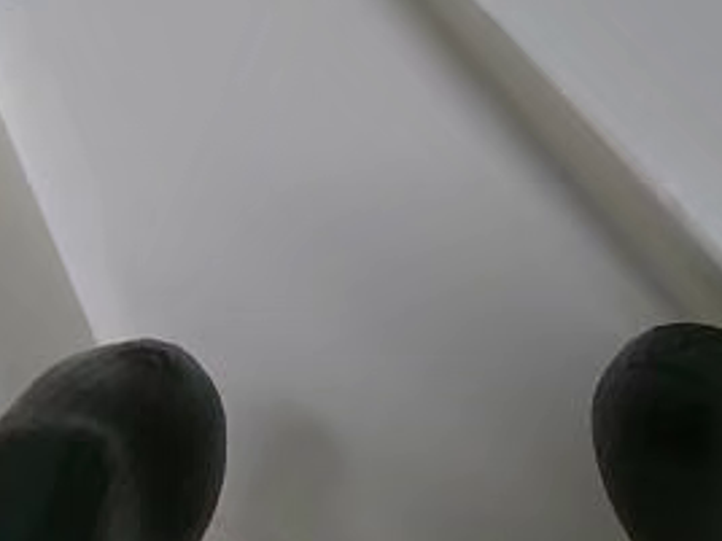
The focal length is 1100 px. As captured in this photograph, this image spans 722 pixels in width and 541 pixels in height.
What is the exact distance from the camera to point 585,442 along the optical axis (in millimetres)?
113

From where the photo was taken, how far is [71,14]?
169mm

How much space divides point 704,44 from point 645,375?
43mm

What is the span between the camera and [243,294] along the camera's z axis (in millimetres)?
140

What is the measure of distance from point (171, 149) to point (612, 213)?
0.211ft

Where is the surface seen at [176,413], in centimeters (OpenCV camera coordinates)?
(-1.5, 1.2, 8.8)

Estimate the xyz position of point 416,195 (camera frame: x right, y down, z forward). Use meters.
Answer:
(0.006, -0.009, 0.133)

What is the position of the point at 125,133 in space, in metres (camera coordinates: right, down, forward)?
(-0.034, -0.020, 0.158)

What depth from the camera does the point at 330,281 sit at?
0.443 ft

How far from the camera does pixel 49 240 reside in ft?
0.514

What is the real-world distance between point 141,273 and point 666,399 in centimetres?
8.2

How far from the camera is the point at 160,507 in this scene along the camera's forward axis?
8.4 cm

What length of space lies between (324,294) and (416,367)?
0.016 metres

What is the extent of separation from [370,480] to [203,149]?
0.054m

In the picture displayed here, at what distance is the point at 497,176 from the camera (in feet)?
0.421

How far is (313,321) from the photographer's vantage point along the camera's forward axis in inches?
5.27

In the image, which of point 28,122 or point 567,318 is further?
point 28,122

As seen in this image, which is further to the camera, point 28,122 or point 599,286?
point 28,122

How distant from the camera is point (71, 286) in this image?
0.500ft

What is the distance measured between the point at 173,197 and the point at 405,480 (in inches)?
2.15
